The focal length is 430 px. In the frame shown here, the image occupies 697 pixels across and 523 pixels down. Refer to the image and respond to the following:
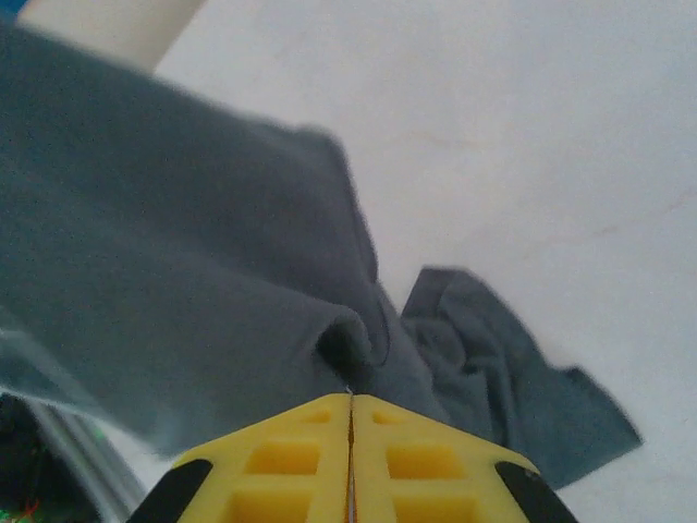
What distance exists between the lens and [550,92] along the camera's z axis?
0.368 m

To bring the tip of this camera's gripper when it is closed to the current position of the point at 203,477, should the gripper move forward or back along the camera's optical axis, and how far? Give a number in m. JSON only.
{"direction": "back", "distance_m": 0.034}

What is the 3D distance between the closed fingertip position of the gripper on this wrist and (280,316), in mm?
43

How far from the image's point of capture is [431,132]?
39.7 centimetres

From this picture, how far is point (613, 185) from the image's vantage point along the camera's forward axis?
1.065 feet

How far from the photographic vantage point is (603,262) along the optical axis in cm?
31.0

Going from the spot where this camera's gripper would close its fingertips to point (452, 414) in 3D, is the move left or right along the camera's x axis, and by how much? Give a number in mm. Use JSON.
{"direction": "right", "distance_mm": 73}

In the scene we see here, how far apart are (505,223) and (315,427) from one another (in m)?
0.308

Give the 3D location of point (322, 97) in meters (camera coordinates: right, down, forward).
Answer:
(-0.025, -0.176, 0.460)

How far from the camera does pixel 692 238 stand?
29.5cm

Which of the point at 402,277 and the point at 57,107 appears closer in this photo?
the point at 57,107

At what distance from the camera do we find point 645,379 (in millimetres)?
279

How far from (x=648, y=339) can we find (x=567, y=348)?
5.0cm

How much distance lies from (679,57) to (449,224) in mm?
223

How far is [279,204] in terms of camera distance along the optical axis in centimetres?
14.3

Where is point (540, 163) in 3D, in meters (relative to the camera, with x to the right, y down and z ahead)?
(0.160, -0.080, 0.351)

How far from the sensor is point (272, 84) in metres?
0.494

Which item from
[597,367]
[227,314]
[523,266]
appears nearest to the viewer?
[227,314]

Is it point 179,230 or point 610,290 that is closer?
point 179,230

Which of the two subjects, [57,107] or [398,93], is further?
[398,93]

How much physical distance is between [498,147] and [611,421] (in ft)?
0.743

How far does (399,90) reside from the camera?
0.426 meters

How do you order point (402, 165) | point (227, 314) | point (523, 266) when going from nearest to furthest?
point (227, 314) < point (523, 266) < point (402, 165)

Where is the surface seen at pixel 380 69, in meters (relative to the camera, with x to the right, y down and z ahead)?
(0.036, -0.200, 0.443)

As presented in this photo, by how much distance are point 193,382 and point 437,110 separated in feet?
1.182

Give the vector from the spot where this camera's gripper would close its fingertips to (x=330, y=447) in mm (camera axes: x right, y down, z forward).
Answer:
(-4, -4, -26)

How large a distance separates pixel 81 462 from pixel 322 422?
456 mm
